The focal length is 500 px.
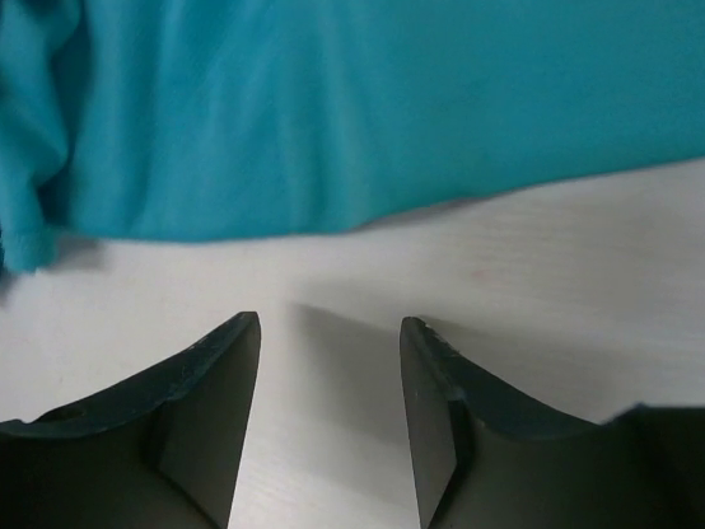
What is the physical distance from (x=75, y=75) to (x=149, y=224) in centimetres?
5.8

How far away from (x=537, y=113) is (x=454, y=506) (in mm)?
90

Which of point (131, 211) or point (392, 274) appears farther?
point (131, 211)

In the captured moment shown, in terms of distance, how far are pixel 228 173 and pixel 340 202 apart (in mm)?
41

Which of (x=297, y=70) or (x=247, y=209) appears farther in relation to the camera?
(x=247, y=209)

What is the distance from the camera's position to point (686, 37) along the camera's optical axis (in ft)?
0.34

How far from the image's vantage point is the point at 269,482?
0.20m

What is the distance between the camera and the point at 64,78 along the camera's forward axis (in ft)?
0.59

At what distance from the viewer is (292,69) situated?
14.2 centimetres

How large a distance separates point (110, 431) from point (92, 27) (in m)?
0.16

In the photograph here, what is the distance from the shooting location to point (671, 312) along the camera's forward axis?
119mm

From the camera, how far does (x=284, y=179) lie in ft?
0.50

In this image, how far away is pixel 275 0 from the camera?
14.0cm

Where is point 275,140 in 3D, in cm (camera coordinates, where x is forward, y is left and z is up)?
(15.1, 2.3, 3.7)

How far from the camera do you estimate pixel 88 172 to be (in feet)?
0.62

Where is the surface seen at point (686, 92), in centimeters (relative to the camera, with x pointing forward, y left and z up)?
(10.5, -7.0, 3.6)

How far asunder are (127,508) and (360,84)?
4.43 inches

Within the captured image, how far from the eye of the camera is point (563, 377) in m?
0.14

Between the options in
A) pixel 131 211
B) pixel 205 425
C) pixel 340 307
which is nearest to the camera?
pixel 205 425

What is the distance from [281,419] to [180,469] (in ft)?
0.36

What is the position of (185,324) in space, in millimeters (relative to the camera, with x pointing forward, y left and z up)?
(198, 67, -24)

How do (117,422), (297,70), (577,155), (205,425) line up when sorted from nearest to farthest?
(117,422), (205,425), (577,155), (297,70)

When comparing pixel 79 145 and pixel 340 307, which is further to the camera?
pixel 79 145
